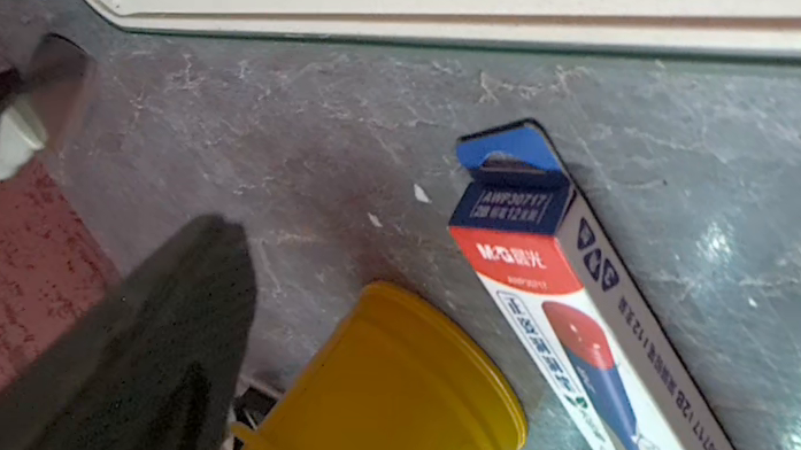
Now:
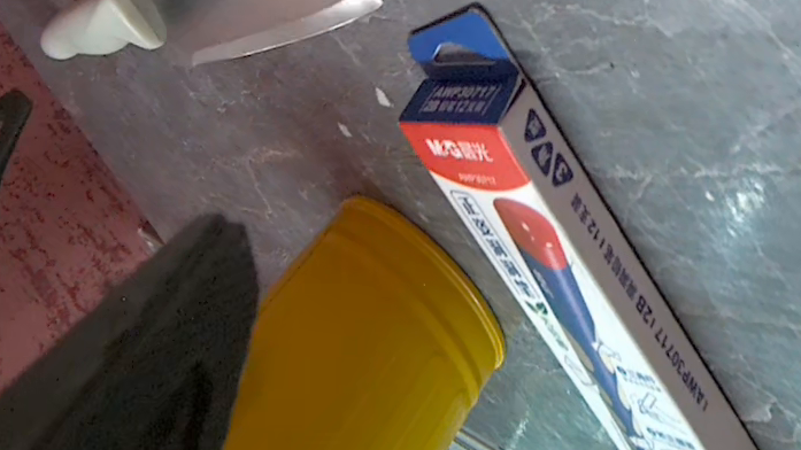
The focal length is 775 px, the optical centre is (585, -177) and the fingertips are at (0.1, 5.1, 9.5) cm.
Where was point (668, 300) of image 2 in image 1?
[704, 393]
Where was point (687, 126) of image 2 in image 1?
[735, 241]
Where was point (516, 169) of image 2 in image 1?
[569, 276]
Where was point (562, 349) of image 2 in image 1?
[599, 440]
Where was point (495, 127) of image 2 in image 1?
[551, 238]
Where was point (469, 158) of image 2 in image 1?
[521, 264]
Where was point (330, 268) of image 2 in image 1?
[355, 355]
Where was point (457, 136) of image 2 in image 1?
[511, 243]
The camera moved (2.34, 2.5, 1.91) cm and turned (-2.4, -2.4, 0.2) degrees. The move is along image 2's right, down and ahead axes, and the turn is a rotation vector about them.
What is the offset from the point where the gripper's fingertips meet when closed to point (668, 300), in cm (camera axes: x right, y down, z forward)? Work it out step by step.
In image 1: (704, 393)
Lens distortion: small
With the camera's turn undone = (704, 393) rotated by (2.4, 2.4, -0.2) degrees = (735, 348)
Shift in x = 735 - 668 = 67 px
Pixels from centre = 735 - 585 = 150 px
Depth = (focal length · move right - pixels from centre · move ahead) / shift = (775 · 2.34 - 150 · 1.91) / 67 = (1813.5 - 286.5) / 67 = 1527 / 67 = 22.8 cm
Right of the camera ≈ 2.4 cm
Down from the camera ≈ 13.2 cm
Offset = (right, down, depth) - fingertips = (2.4, 13.2, 22.8) - (0.1, 5.1, 9.5) = (2.3, 8.1, 13.3) cm
Between the fingers? no
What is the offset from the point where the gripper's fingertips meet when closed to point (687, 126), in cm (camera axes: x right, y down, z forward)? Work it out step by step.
In image 1: (735, 241)
Lens distortion: small
With the camera's turn undone = (735, 241) rotated by (2.4, 2.4, -0.2) degrees = (767, 203)
Shift in x = 767 - 687 = 80 px
Pixels from centre = 767 - 585 = 182 px
Depth = (focal length · move right - pixels from centre · move ahead) / shift = (775 · 2.34 - 182 · 1.91) / 80 = (1813.5 - 347.62) / 80 = 1465.88 / 80 = 18.3 cm
Right of the camera ≈ 2.4 cm
Down from the camera ≈ 6.7 cm
Offset = (right, down, depth) - fingertips = (2.4, 6.7, 18.3) - (0.1, 5.1, 9.5) = (2.3, 1.6, 8.8) cm
Between the fingers? no
